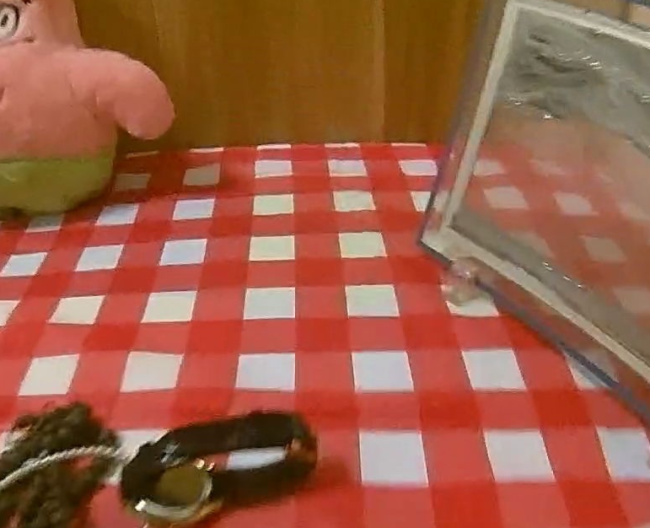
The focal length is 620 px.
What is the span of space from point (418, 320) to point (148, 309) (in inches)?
5.60

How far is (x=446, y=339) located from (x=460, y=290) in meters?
0.04

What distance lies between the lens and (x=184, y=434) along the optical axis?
0.691 feet

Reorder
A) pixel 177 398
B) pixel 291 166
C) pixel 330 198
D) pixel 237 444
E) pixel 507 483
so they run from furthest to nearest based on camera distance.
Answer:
pixel 291 166 > pixel 330 198 > pixel 177 398 > pixel 507 483 > pixel 237 444

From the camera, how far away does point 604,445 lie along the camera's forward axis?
248mm

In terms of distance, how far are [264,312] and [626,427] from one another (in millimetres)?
189

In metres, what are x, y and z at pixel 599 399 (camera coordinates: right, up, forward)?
(0.131, -0.056, 0.272)

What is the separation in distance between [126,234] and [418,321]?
199mm

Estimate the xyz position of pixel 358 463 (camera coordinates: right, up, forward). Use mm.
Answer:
(15, -78, 242)

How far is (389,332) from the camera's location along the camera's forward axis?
0.31 metres

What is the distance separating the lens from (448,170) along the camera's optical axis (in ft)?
1.12

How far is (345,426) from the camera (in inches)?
10.19

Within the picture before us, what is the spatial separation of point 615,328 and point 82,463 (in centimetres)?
24.0

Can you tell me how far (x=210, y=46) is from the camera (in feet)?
1.54

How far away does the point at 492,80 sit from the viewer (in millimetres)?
311

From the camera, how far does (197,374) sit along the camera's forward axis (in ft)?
0.94

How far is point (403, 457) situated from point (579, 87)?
187 mm

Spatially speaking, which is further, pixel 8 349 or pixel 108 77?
pixel 108 77

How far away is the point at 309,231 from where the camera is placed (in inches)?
15.48

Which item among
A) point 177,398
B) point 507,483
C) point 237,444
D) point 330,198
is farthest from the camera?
point 330,198

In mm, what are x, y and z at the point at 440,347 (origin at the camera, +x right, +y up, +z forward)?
(56, -39, 302)

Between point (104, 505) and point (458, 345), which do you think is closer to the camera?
point (104, 505)

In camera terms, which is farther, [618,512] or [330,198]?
[330,198]
